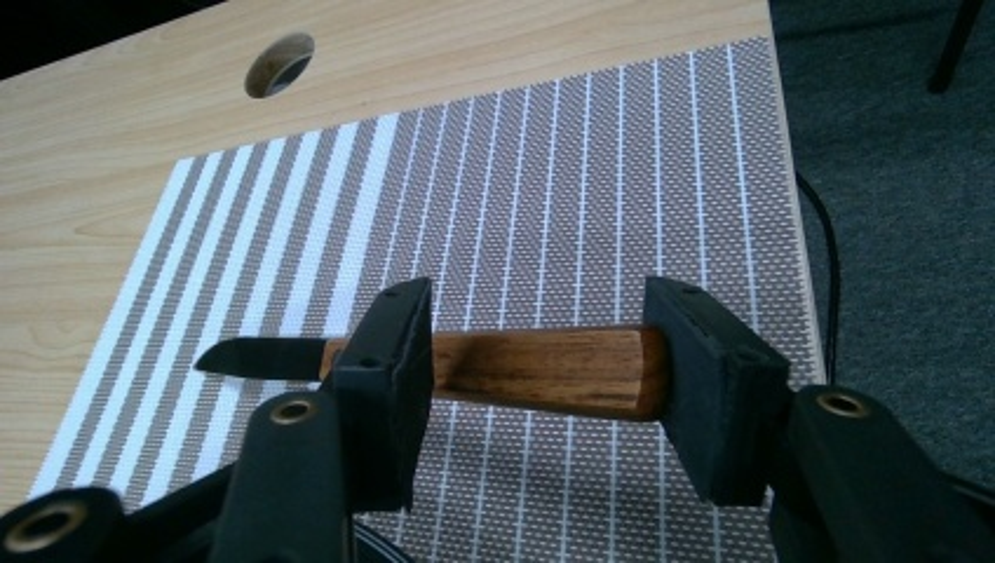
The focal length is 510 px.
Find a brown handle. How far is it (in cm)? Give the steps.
Pixel: (590, 371)
Edge pixels: (549, 331), (549, 409)
Span in the image = 409 − 331 = 78 px
Physical span ≈ 1.4 cm
Distance from the camera = focal length × physical span / span in the image = 510 × 1.4 / 78 = 9.2 cm
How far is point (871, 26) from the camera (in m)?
0.878
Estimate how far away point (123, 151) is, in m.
0.322
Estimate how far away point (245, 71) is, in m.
0.307
